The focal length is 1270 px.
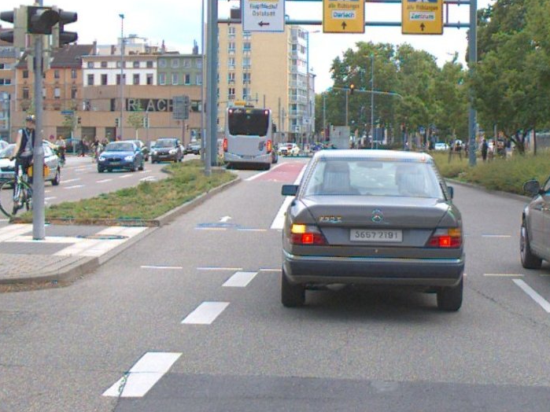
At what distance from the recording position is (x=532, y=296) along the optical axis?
12819mm

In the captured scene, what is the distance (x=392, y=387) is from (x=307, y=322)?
275cm

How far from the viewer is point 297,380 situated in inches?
321

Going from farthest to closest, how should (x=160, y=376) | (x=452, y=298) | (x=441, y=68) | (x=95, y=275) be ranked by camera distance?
1. (x=441, y=68)
2. (x=95, y=275)
3. (x=452, y=298)
4. (x=160, y=376)

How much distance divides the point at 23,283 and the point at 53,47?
20.2 feet

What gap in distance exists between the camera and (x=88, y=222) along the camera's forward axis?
834 inches

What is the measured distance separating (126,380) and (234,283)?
5426 millimetres

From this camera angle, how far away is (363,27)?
170 ft

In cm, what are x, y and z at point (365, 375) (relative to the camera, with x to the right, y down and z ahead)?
(59, 105, 830)

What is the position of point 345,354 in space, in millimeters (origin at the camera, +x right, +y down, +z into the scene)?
(500, 1007, 9065)

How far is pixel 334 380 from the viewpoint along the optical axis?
26.8ft

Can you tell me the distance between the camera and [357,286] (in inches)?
444

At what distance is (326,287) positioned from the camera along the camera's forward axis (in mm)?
10789

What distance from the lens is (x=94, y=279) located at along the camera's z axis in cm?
1358

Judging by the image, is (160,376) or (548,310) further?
(548,310)

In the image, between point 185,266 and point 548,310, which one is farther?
point 185,266

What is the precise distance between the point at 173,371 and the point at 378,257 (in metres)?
2.65

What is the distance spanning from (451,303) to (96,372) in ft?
13.3

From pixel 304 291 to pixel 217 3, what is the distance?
41.2 m

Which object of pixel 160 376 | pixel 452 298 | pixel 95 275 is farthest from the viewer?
pixel 95 275

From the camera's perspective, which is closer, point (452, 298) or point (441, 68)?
point (452, 298)

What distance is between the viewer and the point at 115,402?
735 centimetres

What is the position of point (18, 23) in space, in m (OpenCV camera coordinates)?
(-3.58, -2.44, 18.08)
